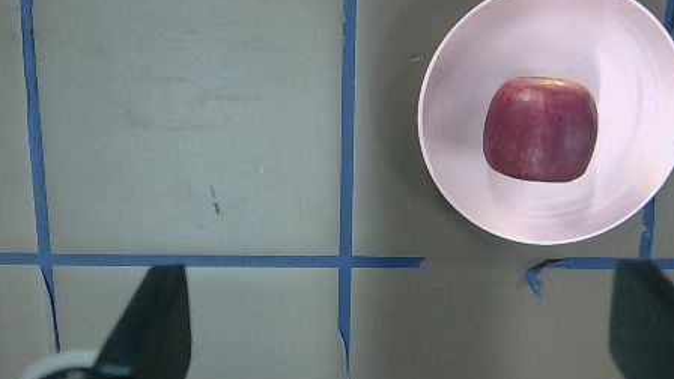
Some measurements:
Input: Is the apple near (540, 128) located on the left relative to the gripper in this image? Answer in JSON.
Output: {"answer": false}
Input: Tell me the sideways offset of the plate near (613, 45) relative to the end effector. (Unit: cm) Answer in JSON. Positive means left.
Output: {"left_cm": -17.2}
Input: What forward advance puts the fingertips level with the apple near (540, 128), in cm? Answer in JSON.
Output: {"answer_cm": 30.0}
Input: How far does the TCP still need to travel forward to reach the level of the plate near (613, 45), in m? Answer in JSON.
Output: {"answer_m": 0.364}
